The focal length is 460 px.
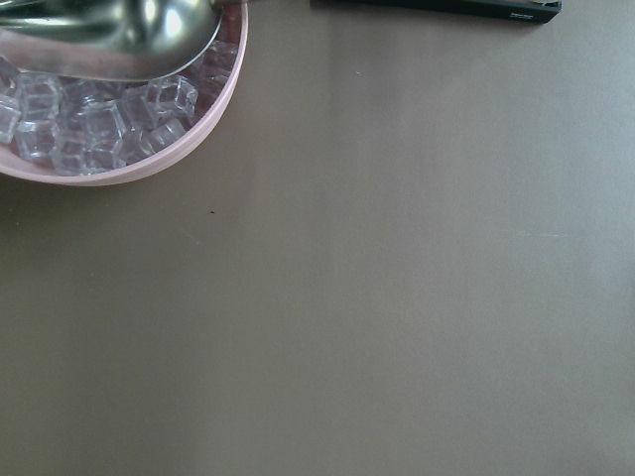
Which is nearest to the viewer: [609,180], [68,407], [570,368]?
[68,407]

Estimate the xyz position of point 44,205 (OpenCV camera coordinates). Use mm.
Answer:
(-205, -23, 342)

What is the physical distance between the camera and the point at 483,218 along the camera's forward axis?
0.37 m

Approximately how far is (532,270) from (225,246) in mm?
243

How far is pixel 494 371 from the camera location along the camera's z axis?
352 mm

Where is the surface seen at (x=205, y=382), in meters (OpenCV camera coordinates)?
(-0.082, 0.106, 0.334)

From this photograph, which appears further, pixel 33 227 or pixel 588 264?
pixel 588 264

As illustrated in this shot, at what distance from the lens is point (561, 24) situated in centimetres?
40.3

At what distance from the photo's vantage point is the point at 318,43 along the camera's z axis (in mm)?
381

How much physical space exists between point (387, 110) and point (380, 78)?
28 millimetres

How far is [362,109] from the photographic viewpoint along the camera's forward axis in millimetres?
376

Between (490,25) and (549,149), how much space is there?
0.12 meters

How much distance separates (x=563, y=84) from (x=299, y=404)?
0.34 meters

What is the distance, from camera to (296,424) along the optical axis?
0.33 meters

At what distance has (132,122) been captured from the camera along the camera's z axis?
29.5 cm

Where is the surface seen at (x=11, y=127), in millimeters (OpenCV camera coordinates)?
(-195, -69, 289)

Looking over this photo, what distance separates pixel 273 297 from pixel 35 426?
7.39 inches

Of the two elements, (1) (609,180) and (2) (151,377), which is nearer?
(2) (151,377)

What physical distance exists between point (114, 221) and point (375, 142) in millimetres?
212

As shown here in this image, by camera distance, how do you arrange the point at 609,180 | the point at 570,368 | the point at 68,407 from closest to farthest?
the point at 68,407 < the point at 570,368 < the point at 609,180

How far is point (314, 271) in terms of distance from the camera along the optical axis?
0.35 m

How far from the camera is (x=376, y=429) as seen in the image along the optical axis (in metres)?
0.34

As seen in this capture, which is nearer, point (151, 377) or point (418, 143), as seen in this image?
point (151, 377)
